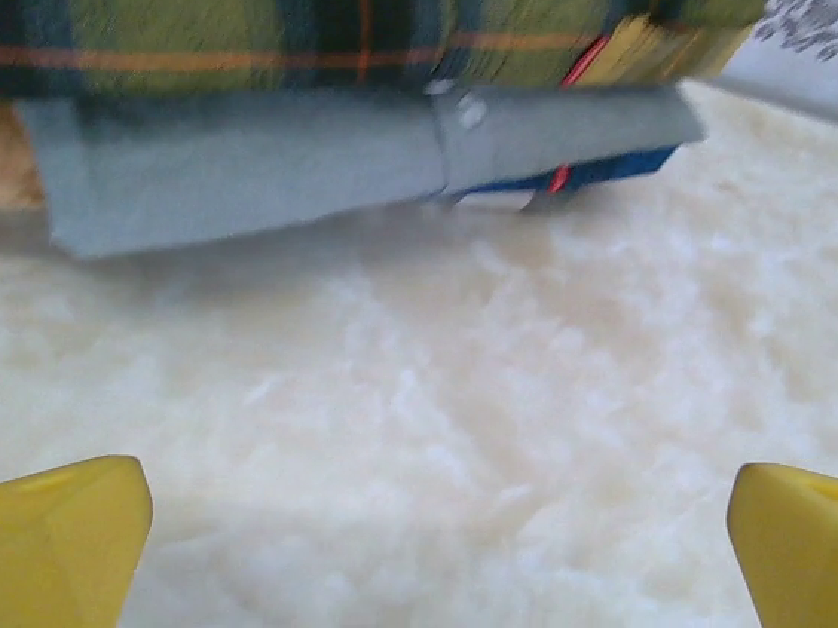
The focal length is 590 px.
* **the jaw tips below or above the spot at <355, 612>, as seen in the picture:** above
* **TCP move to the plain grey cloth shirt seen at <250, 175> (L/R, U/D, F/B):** 62 mm to the left; 17 mm up; 120 mm forward
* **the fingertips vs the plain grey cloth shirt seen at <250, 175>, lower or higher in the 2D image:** lower
